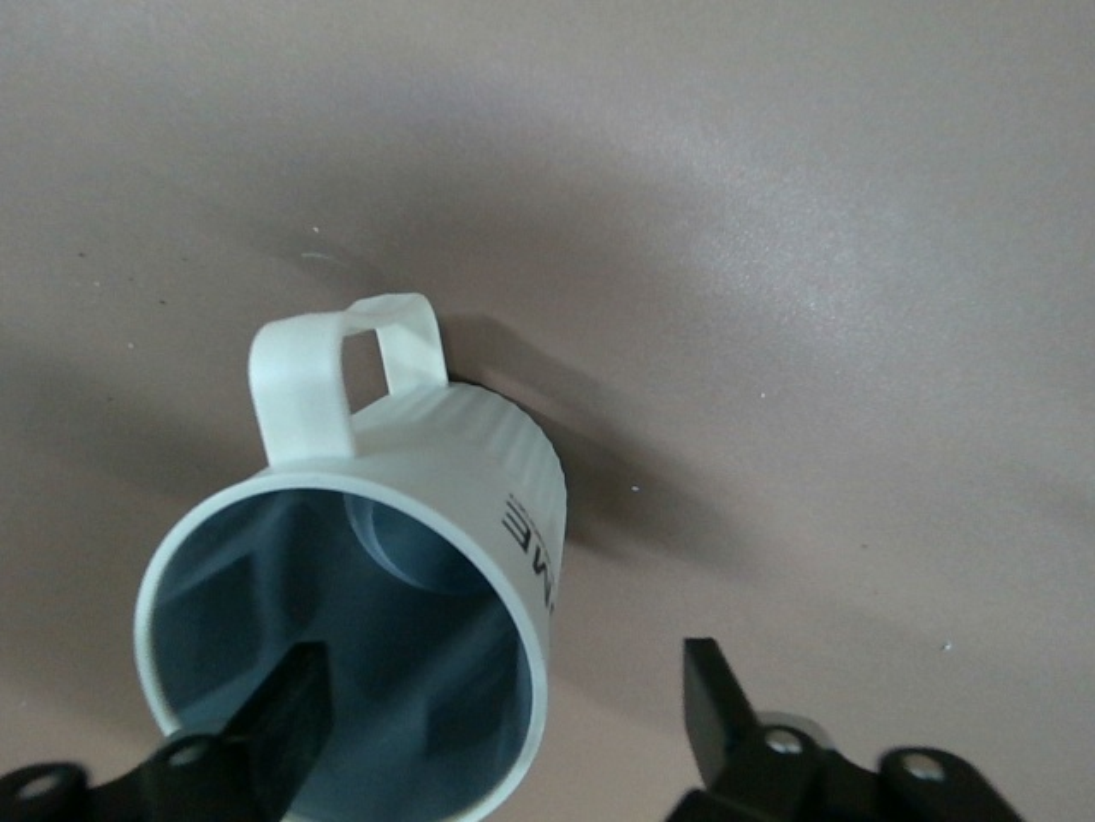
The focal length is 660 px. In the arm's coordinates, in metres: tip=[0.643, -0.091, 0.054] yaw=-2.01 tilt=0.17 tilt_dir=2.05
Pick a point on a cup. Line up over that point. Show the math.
Cup: at (368, 607)
Where the gripper would land: (508, 654)
Gap right in the image ≈ -0.046 m
Gap up in the image ≈ -0.005 m (measured in the arm's xy plane; from this camera angle, the point appears above the landing spot)
Image right, in the arm's axes = (cos(yaw), sin(yaw)) = (cos(-2.01), sin(-2.01)) = (-0.425, -0.905)
Image up, in the arm's axes = (-sin(yaw), cos(yaw)) = (0.905, -0.425)
Move = gap right × image right + gap up × image up = -0.046 × (-0.425, -0.905) + (-0.005) × (0.905, -0.425) = (0.015, 0.044) m
New position = tip + move = (0.643, -0.091) + (0.015, 0.044) = (0.658, -0.047) m
Length of the move = √(0.015² + 0.044²) = 0.046 m
Lined up before moving (within 0.02 m)? 0.046 ≥ 0.02, so no
